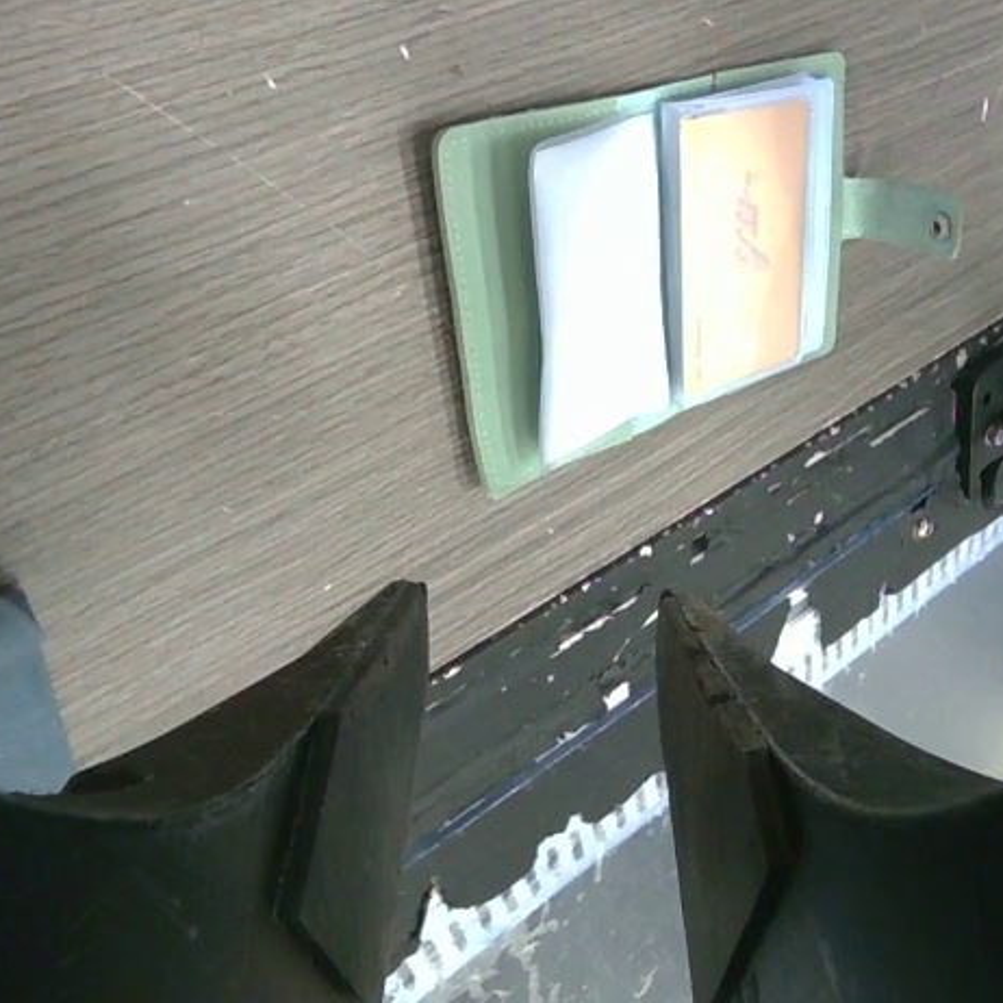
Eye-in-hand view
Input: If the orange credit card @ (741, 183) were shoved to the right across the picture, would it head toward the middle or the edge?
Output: the edge
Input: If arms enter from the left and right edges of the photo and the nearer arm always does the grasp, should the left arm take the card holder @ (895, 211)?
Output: no
